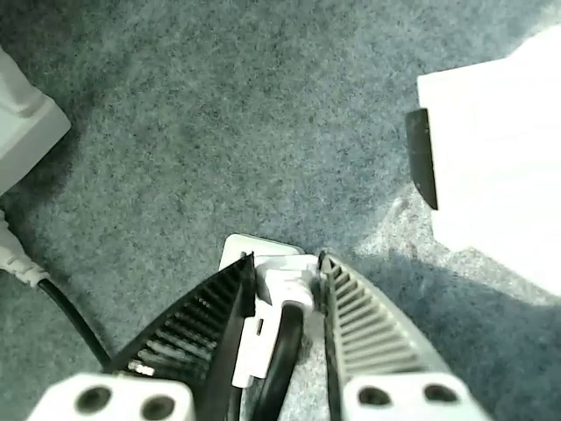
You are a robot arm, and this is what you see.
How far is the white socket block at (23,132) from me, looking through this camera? 0.165 m.
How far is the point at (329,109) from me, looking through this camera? 0.163 m.
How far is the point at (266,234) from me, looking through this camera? 0.166 m.
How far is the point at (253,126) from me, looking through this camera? 0.170 m.
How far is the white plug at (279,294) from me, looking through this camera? 0.122 m.
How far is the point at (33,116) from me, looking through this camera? 0.167 m.
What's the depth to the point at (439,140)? 0.088 m.
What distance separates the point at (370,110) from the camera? 0.160 m.
